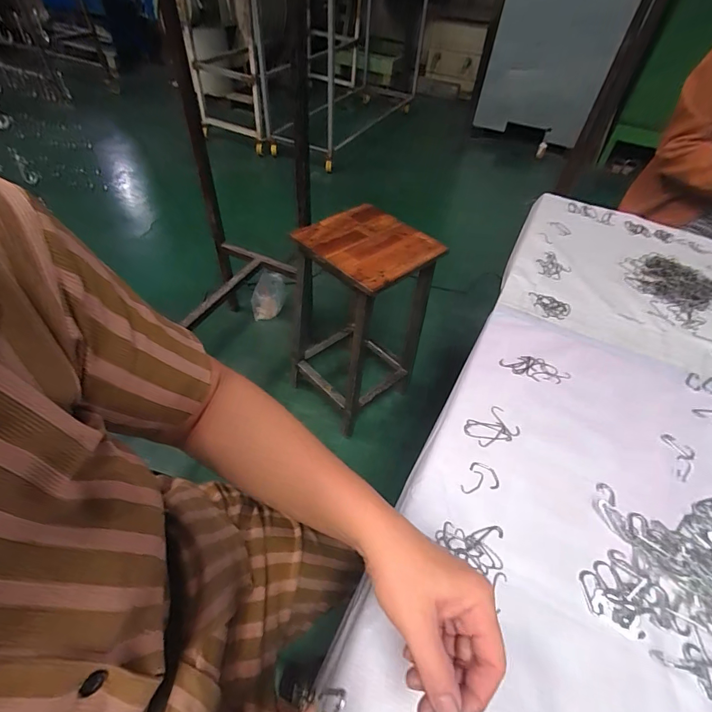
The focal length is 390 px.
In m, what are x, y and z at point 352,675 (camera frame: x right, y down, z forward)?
(-0.003, 0.253, 0.312)

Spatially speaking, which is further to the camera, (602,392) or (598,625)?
(602,392)

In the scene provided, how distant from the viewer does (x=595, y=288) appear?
676 mm

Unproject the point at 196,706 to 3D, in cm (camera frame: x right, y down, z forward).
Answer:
(-11.5, 25.3, 28.4)

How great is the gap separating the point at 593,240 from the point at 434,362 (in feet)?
3.585

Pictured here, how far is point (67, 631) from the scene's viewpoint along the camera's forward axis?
18.7 centimetres

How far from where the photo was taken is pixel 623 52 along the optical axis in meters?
1.317

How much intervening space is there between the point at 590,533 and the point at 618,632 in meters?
0.083

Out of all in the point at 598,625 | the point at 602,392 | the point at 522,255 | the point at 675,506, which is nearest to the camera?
the point at 598,625

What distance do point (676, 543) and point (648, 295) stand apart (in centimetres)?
43.4

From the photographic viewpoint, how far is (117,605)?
8.32 inches

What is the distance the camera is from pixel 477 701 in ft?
0.761

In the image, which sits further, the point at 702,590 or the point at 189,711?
the point at 702,590

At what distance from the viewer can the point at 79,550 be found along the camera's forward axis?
0.202 m

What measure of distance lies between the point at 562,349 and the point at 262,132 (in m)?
2.592

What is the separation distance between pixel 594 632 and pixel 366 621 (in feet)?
0.656

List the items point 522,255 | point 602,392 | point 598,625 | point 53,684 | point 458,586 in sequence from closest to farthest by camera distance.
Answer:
1. point 53,684
2. point 458,586
3. point 598,625
4. point 602,392
5. point 522,255

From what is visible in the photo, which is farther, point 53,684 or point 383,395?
point 383,395

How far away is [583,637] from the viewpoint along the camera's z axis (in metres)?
0.341

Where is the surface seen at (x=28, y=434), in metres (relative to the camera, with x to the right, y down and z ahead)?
(-0.149, 0.036, 0.179)

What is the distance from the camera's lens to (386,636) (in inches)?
12.74

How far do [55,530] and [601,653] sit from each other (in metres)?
0.417

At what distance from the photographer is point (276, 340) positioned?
1.652 metres
